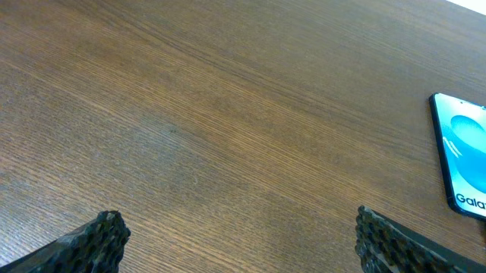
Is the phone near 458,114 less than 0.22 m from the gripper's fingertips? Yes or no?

no

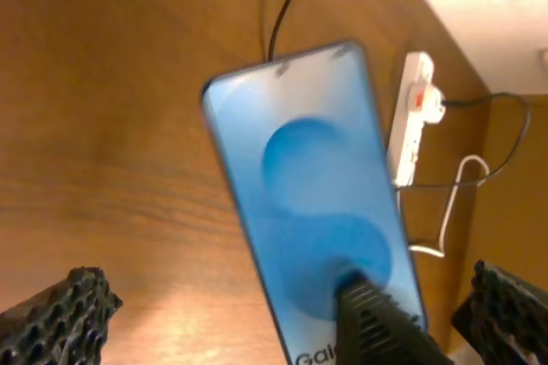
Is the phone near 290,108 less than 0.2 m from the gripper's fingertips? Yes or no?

yes

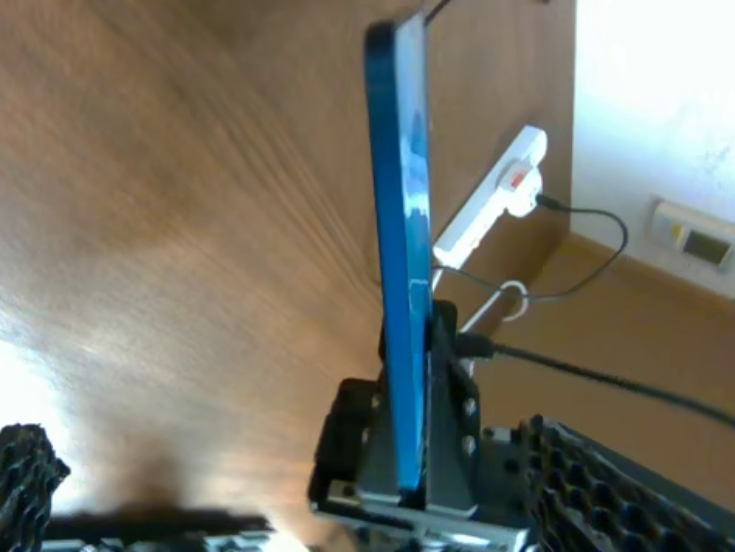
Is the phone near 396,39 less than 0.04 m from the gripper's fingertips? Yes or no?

no

